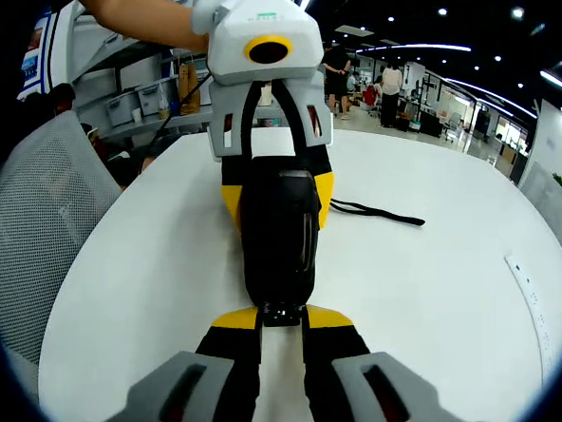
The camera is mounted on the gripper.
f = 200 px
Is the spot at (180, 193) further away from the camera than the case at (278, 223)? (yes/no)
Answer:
Yes.
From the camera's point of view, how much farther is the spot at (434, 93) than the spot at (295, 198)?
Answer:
331.7 centimeters.
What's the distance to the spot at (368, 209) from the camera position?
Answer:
21.8 centimeters.
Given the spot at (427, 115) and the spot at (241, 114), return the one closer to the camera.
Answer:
The spot at (241, 114).
